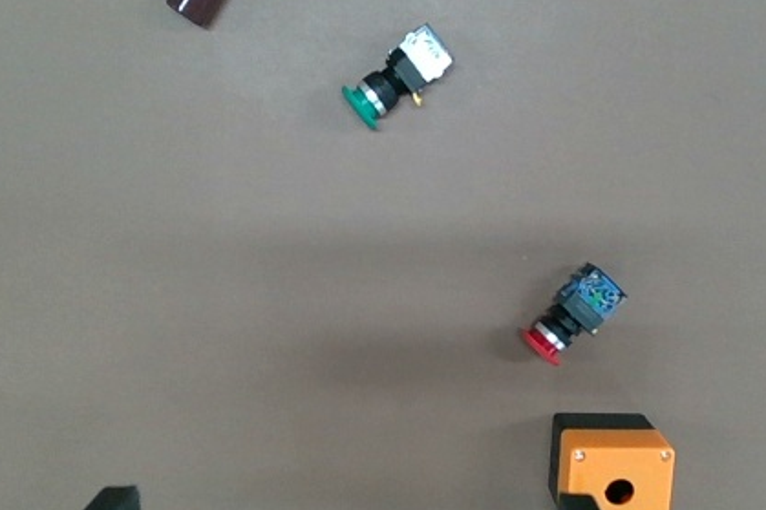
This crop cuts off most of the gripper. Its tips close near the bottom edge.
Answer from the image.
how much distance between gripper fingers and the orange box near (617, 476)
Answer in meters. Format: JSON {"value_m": 0.412}
